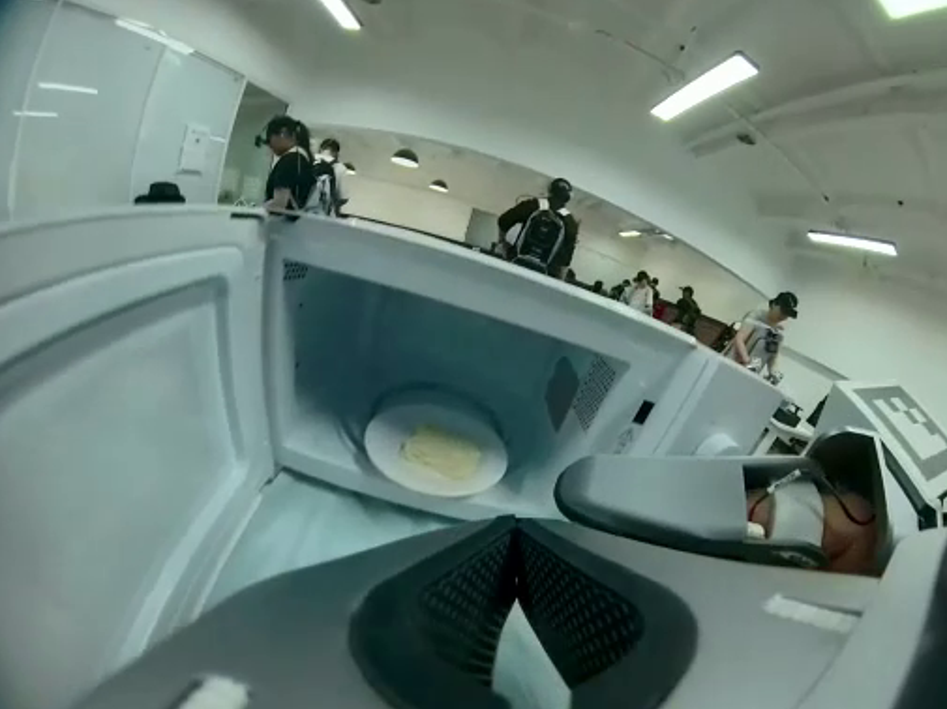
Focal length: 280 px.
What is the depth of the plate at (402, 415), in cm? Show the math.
Actual span ≈ 15.4 cm
Opposite edges: (370, 422), (507, 468)
Apparent span = √((507 - 370)² + (468 - 422)²) = 145 px
Distance from the camera = focal length · actual span / apparent span = 280 · 15.4 / 145 = 29.7 cm
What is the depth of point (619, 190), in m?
3.157
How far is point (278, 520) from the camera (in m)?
0.198
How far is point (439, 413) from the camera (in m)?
0.343
